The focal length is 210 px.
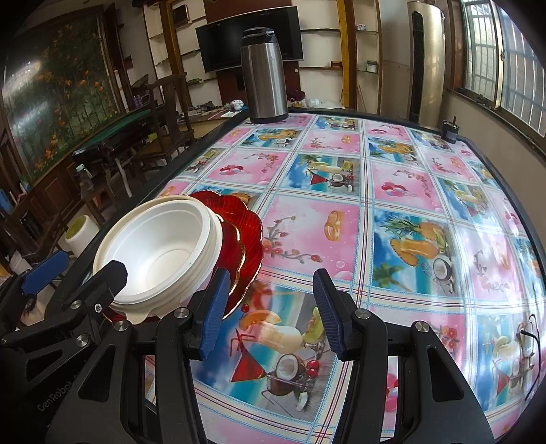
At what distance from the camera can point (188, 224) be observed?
0.214 metres

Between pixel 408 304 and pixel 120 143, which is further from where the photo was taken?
pixel 120 143

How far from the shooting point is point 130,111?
2.393 m

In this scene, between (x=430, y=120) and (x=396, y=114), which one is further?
(x=396, y=114)

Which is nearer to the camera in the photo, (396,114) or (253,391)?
(253,391)

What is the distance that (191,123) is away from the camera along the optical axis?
230.1cm

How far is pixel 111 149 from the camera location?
1190 mm

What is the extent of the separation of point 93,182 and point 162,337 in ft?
6.058

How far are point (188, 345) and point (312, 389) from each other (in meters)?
0.134

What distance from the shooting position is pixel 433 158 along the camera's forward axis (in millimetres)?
371

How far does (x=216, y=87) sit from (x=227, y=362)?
9.805 feet

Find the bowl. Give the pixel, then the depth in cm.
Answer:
[160,253], 22.3 cm

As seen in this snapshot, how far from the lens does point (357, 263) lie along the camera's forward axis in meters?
0.219

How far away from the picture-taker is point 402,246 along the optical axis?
0.224m

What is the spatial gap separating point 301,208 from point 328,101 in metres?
2.308

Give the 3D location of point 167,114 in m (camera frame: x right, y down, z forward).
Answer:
(-0.717, -0.759, 1.195)

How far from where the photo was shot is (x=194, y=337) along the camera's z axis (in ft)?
0.222

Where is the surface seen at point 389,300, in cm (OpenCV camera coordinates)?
(12.2, 7.9, 18.1)
